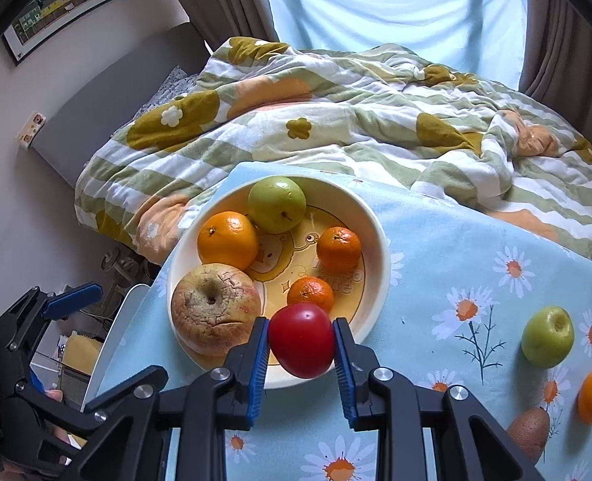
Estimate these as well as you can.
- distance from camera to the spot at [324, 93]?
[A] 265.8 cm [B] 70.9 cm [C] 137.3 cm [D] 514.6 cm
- B
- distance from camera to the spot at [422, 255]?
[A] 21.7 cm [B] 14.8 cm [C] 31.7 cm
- A
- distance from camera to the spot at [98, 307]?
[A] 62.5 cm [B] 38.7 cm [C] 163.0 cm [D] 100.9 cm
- D
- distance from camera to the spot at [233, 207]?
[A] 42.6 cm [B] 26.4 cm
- B
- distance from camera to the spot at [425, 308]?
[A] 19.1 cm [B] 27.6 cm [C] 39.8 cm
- A
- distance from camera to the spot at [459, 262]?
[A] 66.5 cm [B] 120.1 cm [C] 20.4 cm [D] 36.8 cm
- C
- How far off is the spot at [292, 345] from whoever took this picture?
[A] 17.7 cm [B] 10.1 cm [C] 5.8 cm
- B
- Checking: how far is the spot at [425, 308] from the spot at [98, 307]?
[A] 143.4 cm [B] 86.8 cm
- A
